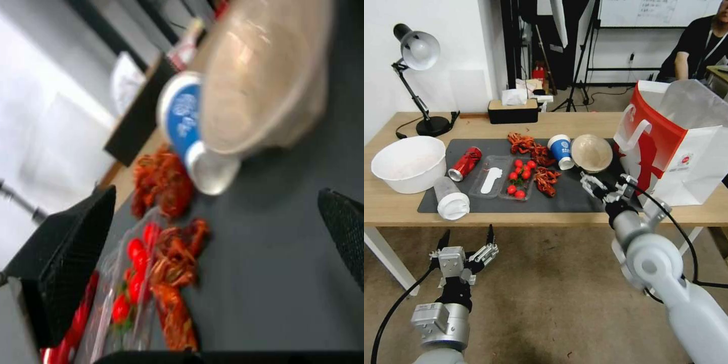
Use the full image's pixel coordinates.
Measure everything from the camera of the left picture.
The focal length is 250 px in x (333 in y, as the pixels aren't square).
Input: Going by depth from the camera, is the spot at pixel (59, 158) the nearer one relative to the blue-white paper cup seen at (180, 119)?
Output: No.
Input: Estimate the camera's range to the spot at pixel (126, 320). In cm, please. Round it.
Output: Maybe 32 centimeters.
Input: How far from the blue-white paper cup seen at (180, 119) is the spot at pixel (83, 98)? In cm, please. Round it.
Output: My estimate is 54 centimeters.
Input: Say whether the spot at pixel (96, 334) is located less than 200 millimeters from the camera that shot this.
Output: No.
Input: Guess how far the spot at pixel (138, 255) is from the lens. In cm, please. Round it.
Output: Around 35 centimeters.
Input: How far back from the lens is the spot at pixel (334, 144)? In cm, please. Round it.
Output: Depth: 19 centimeters.
